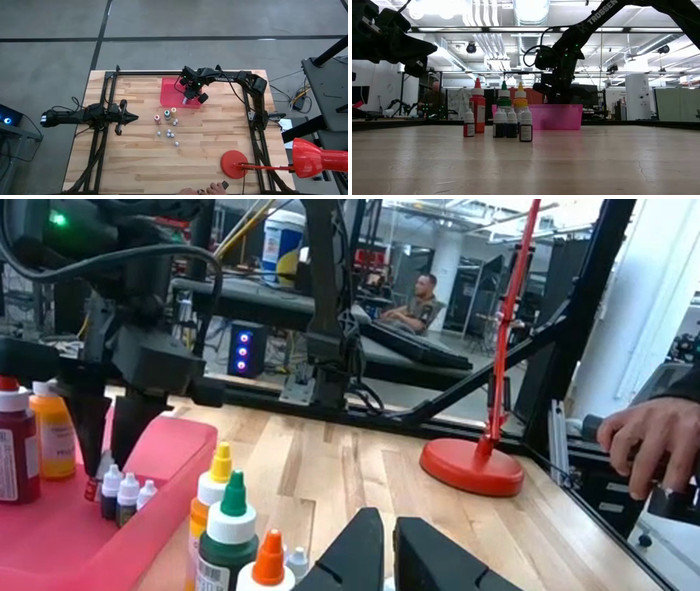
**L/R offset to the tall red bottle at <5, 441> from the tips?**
300 mm left

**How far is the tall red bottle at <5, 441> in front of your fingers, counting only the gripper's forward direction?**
about 256 mm

